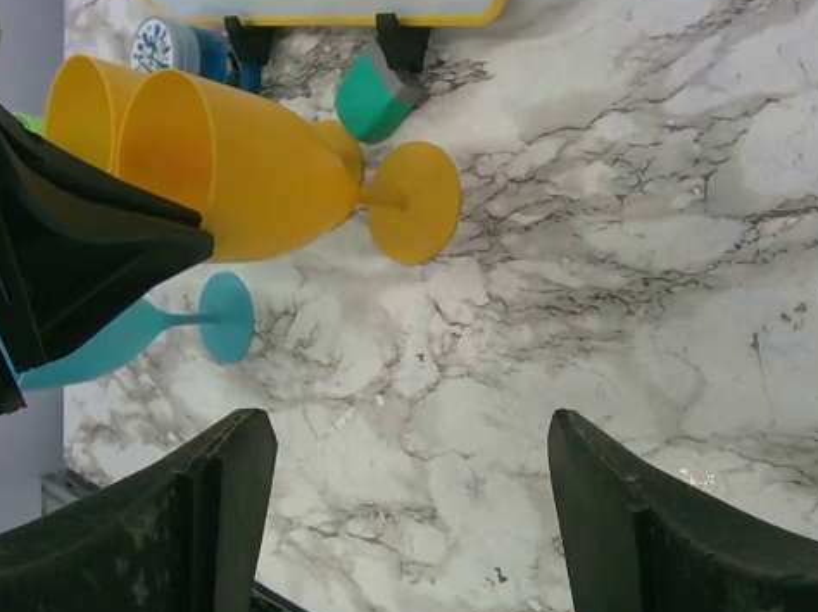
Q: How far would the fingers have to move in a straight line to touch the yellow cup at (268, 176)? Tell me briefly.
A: The yellow cup at (268, 176) is located 7.0 in from the end effector's fingertips.
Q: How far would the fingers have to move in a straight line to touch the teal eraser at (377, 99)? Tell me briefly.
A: The teal eraser at (377, 99) is located 11.9 in from the end effector's fingertips.
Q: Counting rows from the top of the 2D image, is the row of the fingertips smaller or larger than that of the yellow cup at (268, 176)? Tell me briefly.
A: The row number is larger for the fingertips.
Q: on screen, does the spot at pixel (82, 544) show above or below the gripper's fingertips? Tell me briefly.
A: In the 2D image, the spot at pixel (82, 544) is below the gripper's fingertips.
